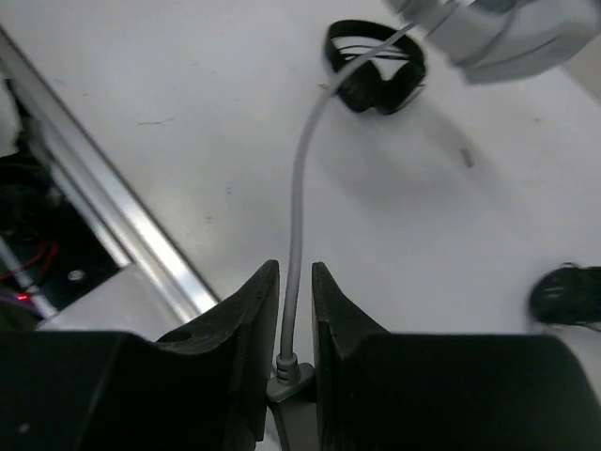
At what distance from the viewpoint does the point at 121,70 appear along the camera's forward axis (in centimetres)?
45.8

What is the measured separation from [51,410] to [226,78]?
1.672 ft

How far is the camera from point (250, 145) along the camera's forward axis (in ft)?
1.504

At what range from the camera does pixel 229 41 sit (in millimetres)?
510

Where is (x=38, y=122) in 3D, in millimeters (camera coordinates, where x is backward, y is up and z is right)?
(-420, 115, -312)

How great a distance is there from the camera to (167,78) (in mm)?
468

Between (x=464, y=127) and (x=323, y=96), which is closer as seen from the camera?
(x=323, y=96)

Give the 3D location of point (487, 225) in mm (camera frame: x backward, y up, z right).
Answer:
(-490, -3, 239)

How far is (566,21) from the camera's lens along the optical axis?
26.0cm

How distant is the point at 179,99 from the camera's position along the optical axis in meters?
0.461

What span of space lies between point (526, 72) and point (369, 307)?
0.271m

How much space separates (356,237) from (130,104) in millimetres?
316

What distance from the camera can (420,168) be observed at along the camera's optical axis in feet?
1.643

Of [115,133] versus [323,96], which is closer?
[115,133]

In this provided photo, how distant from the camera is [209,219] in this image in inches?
16.29

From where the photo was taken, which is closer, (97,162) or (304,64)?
(97,162)

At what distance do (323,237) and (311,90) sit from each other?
0.214 metres

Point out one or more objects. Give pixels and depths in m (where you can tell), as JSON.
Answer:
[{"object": "headphones", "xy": [366, 90], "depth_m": 0.468}, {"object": "cable", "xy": [299, 188]}]
